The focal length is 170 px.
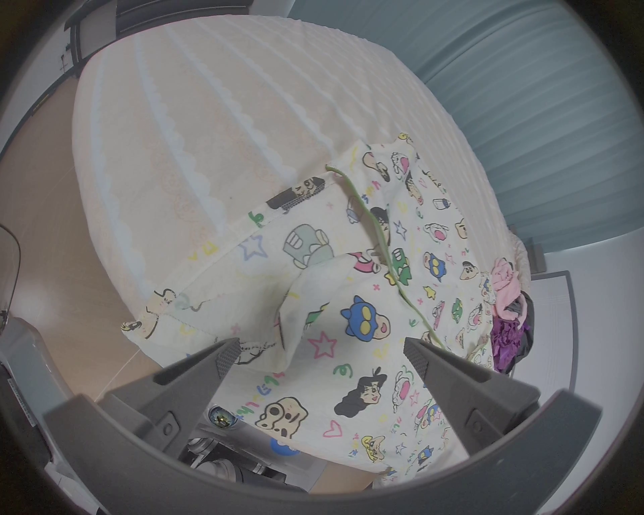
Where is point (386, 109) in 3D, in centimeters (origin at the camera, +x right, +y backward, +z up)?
(14.3, -29.9, 32.9)

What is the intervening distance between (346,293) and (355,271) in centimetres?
2.4

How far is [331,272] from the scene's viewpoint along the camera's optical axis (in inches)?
6.02

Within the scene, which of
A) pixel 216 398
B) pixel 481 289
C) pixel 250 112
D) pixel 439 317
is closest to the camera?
pixel 216 398

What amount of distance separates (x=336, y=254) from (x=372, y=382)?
0.14 meters

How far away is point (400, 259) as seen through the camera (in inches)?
8.17

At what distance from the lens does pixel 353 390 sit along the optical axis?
0.15 m

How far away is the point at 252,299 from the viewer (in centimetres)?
12.5

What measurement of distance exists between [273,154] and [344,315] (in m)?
0.18

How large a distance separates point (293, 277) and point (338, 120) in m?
0.24

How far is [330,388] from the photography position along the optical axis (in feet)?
0.46

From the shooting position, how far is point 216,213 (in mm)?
126

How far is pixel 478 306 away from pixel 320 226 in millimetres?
394

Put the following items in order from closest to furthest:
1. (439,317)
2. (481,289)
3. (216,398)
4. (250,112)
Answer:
(216,398) < (250,112) < (439,317) < (481,289)

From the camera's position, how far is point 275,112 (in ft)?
0.56

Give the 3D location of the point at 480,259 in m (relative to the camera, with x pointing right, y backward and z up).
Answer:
(0.442, -0.380, -0.003)

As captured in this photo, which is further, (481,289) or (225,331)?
(481,289)

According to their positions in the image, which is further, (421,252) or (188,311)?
(421,252)

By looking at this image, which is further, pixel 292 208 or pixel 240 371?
pixel 292 208

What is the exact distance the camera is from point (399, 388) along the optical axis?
6.91 inches

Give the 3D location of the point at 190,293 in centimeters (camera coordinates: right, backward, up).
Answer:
(-9.7, -10.8, -2.6)

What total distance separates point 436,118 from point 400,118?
40.4cm

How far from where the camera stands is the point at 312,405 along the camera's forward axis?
0.425 ft
